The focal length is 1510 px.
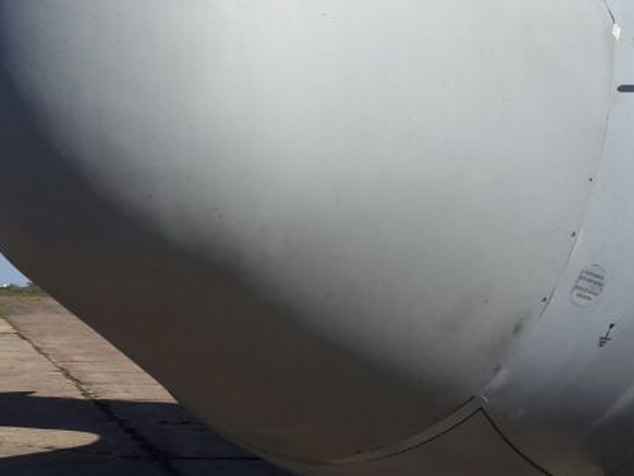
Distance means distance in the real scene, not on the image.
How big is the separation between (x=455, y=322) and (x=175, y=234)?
0.97m

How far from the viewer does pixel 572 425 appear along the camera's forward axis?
16.0 ft

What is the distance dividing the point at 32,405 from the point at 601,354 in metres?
15.0

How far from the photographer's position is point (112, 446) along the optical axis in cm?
1482

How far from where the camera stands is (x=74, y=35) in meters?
3.59

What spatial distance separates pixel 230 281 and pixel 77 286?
392 millimetres

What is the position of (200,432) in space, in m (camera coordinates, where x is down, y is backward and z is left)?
(2.07, -16.30, 1.26)

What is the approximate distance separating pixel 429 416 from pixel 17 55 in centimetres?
162

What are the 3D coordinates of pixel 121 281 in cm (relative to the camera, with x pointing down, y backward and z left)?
(11, -368, 48)

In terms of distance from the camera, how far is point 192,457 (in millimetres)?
14177

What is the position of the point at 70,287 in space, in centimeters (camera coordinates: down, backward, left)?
(12, -376, 62)

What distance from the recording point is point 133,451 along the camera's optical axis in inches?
571

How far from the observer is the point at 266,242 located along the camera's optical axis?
363 centimetres

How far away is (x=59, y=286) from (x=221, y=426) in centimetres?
85

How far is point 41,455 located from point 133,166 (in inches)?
427

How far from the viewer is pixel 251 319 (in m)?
3.80

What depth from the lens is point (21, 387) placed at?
70.8 ft

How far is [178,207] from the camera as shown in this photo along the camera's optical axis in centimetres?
353
